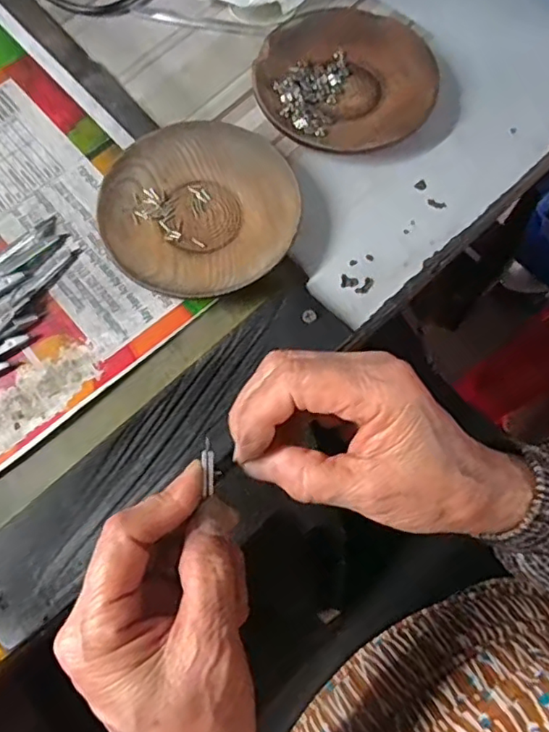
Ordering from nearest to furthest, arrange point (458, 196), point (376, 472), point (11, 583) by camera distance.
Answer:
1. point (376, 472)
2. point (11, 583)
3. point (458, 196)

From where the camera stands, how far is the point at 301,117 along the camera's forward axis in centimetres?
36.4

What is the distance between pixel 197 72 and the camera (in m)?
0.39

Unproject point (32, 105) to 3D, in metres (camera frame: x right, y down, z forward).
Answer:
(-0.159, -0.171, 0.377)

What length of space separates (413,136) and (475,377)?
0.74 metres

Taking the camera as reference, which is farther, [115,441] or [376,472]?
[115,441]

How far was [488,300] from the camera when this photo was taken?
955mm

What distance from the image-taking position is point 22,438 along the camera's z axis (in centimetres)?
30.1

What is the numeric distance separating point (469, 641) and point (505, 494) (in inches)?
5.15

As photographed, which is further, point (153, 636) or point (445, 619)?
point (445, 619)

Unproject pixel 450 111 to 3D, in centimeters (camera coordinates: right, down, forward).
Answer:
(11.5, -16.6, 37.7)

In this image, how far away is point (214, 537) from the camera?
229mm

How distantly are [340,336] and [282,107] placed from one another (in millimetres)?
161

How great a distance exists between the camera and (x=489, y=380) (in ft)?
3.37

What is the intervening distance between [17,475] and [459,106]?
1.162ft

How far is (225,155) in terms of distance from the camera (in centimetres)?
35.2

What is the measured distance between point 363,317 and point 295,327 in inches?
1.68

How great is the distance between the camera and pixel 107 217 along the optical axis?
334mm

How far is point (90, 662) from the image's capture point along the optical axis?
0.20 meters

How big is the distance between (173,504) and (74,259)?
0.18 metres

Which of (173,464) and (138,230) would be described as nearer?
(173,464)

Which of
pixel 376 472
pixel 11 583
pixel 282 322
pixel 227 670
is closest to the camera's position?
pixel 227 670

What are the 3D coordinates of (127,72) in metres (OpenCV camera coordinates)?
(-0.100, -0.199, 0.391)
